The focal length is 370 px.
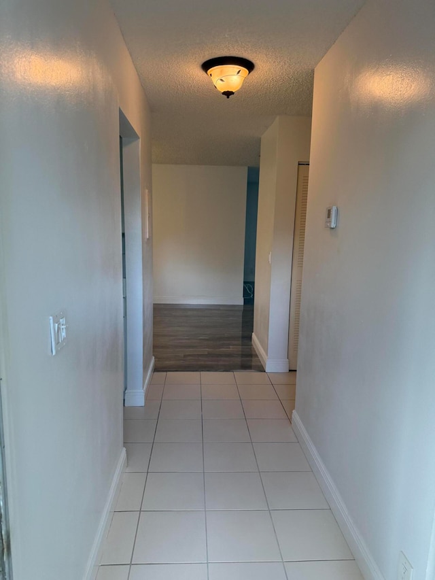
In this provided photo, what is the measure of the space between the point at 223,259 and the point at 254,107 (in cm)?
377

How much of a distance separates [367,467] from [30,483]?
1.26 metres

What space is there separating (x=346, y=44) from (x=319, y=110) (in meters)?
0.45

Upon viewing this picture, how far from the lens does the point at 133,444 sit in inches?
95.9

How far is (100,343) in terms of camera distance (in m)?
1.63

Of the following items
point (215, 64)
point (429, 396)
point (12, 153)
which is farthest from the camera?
point (215, 64)

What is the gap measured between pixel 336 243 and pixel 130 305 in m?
1.64

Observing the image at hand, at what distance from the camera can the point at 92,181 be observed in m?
1.45

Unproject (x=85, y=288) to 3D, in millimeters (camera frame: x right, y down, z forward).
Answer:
(-486, -5, 1374)

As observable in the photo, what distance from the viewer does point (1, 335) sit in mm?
758

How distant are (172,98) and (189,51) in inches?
32.4

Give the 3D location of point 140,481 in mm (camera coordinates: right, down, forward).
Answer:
(-427, 1060, 2068)

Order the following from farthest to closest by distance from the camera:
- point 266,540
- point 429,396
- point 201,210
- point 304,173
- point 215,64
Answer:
1. point 201,210
2. point 304,173
3. point 215,64
4. point 266,540
5. point 429,396

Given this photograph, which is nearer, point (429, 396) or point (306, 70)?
point (429, 396)

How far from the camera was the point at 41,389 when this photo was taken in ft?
3.20

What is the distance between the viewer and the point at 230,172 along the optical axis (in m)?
6.44

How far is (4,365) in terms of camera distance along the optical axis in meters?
0.77

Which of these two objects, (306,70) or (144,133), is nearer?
(306,70)

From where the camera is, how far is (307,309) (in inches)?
96.1

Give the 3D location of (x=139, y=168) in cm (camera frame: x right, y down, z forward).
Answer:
(-57, -89, 274)

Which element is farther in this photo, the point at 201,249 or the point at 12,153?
the point at 201,249

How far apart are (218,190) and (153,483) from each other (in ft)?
17.3

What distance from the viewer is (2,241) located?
76 cm
